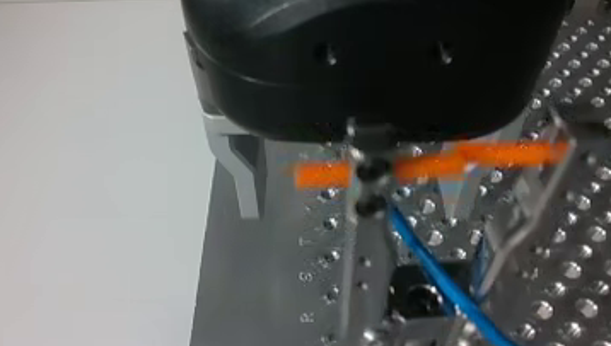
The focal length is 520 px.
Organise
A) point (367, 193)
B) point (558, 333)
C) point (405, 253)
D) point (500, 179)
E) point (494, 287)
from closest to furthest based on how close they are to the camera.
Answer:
point (367, 193)
point (494, 287)
point (558, 333)
point (405, 253)
point (500, 179)

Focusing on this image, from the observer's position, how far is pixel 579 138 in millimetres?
62

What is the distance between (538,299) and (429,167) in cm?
19.5

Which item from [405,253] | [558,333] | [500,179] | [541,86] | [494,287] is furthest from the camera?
[541,86]

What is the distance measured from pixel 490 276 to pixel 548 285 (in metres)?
0.170

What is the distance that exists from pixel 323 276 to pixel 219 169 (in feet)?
0.293

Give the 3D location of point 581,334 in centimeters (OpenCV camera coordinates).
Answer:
(11.7, 6.9, 21.7)

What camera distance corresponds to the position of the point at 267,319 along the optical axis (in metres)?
0.225

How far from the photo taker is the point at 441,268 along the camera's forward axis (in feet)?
0.308

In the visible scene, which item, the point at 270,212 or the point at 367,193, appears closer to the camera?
the point at 367,193

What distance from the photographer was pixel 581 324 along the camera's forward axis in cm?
22.0

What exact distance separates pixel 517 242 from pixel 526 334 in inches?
6.41

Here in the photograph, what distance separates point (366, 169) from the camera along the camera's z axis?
64 millimetres

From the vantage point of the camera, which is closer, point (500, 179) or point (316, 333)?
point (316, 333)

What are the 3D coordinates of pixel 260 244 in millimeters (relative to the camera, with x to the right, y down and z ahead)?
(-22, 35, 252)

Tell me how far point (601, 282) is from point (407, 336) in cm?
17.9

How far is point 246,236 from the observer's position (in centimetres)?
25.5

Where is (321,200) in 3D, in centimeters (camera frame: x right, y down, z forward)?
(0.8, 1.4, 27.0)

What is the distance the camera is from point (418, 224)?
0.848ft

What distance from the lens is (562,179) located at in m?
0.067

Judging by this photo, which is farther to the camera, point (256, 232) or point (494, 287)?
point (256, 232)

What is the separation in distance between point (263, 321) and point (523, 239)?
164mm

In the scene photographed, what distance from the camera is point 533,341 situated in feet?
0.707
